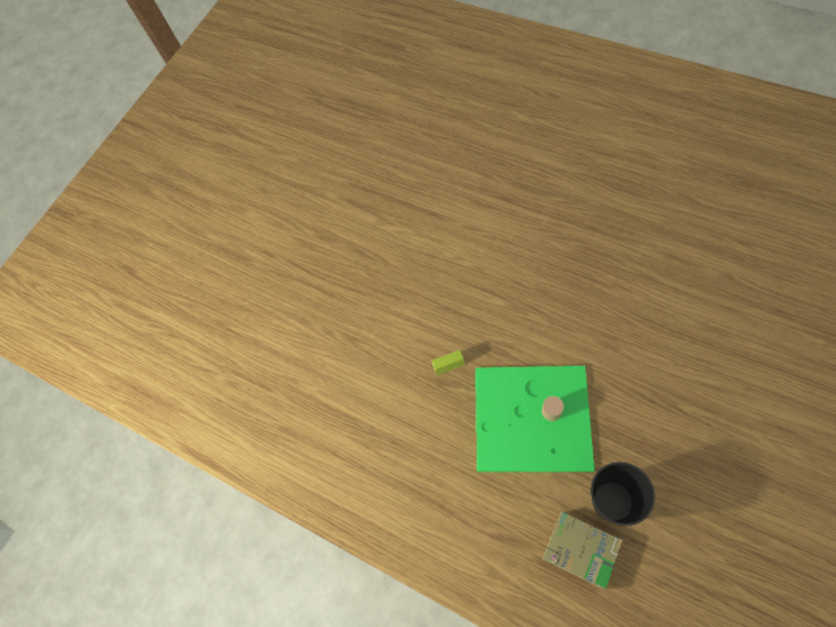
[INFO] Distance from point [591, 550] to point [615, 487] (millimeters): 107
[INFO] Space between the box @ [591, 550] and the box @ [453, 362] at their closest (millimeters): 286
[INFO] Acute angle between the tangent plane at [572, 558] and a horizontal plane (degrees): 0
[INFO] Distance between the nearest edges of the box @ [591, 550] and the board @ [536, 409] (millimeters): 63
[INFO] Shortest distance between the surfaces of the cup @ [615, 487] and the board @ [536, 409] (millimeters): 19
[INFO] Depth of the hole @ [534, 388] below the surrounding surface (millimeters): 5
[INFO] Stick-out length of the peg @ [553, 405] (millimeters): 34
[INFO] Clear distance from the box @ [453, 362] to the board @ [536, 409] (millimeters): 20
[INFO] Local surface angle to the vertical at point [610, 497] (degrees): 90
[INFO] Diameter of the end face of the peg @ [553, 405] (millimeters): 32
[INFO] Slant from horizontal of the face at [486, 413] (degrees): 0
